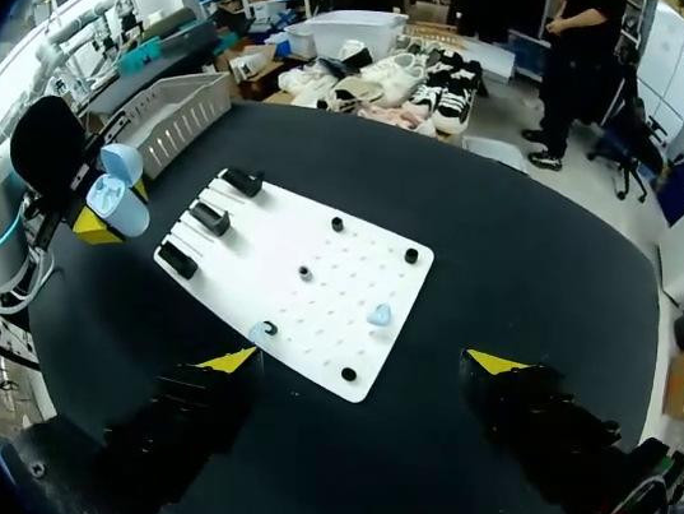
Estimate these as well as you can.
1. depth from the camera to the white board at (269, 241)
It's 10.8 inches away.
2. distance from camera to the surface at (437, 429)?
About 7.2 inches from the camera.
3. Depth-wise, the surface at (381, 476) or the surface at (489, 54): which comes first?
The surface at (381, 476).
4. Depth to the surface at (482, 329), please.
Around 8.6 inches.
